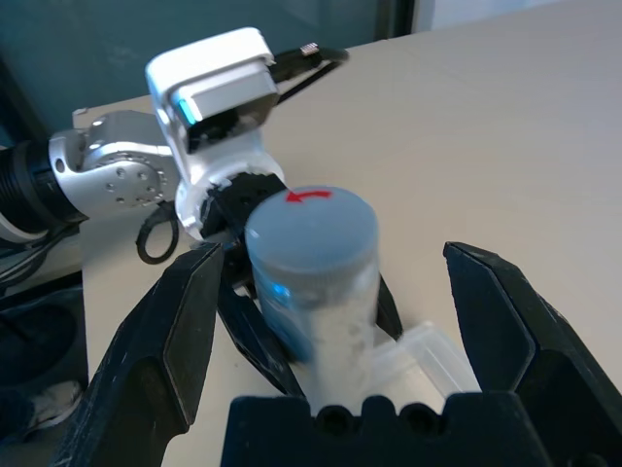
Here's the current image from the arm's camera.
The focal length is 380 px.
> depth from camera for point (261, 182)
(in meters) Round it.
I'd say 0.20 meters.
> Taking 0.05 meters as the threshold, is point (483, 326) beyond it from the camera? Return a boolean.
True
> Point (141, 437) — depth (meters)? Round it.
It's 0.08 meters away.
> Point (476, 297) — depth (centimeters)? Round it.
Approximately 10 centimeters.
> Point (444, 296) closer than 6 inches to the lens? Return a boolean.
False
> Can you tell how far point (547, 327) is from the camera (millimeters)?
Depth: 78 millimeters.
